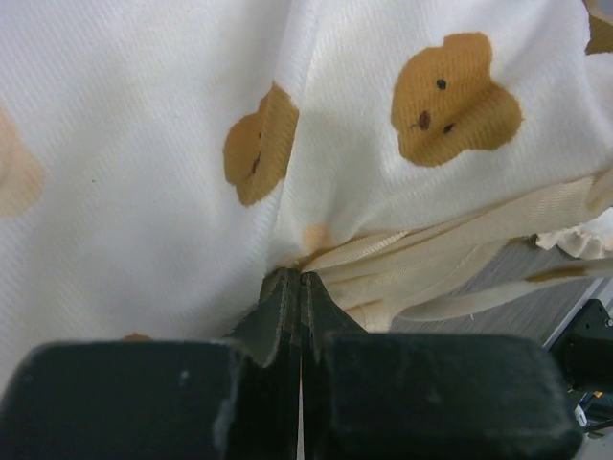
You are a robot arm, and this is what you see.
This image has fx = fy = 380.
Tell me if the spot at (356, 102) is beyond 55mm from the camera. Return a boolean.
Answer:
true
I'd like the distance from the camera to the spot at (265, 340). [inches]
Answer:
Close to 3.1in.
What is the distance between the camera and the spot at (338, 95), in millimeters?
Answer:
Roughly 105mm from the viewpoint.
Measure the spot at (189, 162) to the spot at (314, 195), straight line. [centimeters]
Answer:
I get 3.9cm.
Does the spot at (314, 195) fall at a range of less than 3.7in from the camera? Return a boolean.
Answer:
false
